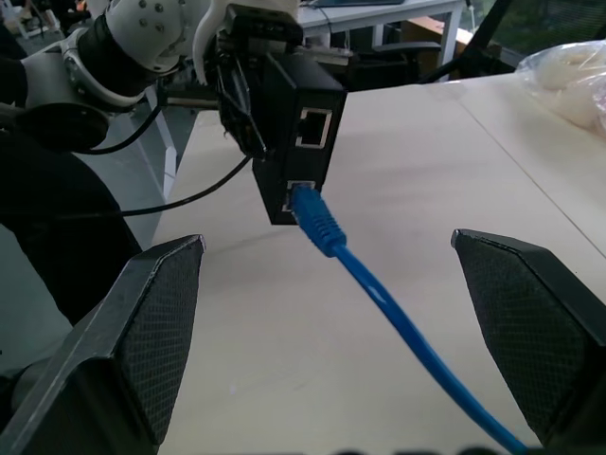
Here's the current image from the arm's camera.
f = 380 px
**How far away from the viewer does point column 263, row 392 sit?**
~24.7 centimetres

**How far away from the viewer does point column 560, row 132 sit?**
~46.0 centimetres

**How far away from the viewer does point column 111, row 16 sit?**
~23.7 centimetres

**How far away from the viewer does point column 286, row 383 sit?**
~24.9 centimetres

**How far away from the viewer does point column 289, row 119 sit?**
~13.9 centimetres

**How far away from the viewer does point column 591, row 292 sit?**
~6.4 centimetres

